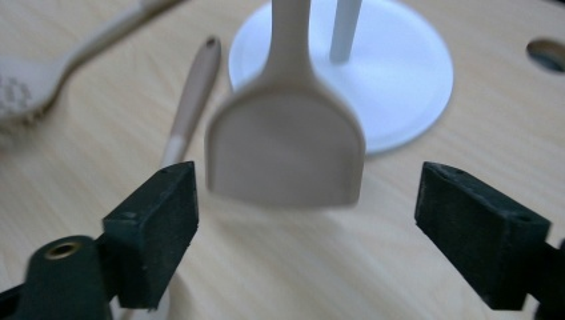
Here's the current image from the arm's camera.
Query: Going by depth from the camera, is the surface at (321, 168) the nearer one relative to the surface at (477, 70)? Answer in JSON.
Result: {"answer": true}
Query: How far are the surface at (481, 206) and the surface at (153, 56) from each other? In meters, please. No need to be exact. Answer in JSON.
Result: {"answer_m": 0.31}
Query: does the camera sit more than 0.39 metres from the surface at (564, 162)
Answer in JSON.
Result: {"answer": false}
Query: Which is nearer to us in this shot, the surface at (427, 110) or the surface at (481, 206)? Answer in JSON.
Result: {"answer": "surface at (481, 206)"}
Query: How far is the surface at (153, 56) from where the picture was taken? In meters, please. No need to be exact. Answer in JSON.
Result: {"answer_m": 0.29}
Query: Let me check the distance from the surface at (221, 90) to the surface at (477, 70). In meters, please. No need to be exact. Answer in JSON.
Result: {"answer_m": 0.25}
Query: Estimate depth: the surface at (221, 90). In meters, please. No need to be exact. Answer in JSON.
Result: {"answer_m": 0.27}
